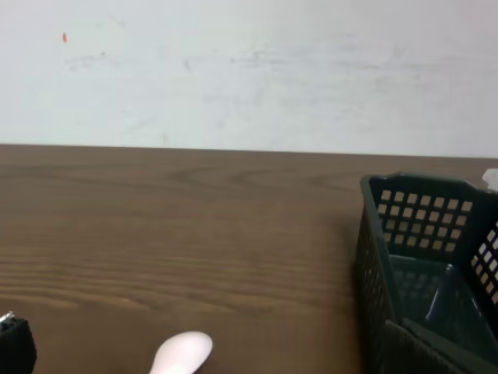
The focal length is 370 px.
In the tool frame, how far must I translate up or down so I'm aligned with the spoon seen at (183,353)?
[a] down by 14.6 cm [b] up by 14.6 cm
a
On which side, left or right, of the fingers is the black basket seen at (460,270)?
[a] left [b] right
b
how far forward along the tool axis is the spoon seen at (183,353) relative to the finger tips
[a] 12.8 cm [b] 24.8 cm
a
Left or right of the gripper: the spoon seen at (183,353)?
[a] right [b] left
b
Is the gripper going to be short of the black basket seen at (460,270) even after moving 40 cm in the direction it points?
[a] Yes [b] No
b
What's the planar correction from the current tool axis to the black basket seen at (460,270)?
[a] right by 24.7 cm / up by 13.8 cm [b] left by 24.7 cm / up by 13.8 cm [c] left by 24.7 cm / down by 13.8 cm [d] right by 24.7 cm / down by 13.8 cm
d
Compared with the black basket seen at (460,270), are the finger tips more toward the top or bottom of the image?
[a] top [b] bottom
b
